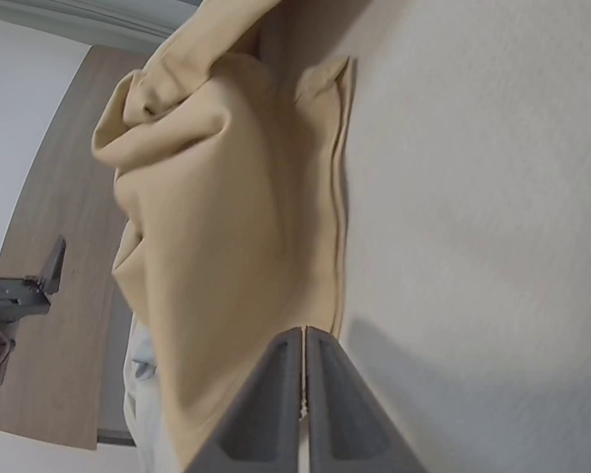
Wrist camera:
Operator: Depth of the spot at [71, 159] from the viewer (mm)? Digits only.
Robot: 1049
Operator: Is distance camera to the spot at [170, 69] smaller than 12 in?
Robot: Yes
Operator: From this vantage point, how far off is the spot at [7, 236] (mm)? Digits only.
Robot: 907
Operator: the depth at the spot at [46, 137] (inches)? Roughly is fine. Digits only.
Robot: 41
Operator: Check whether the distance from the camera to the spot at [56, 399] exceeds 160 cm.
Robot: No
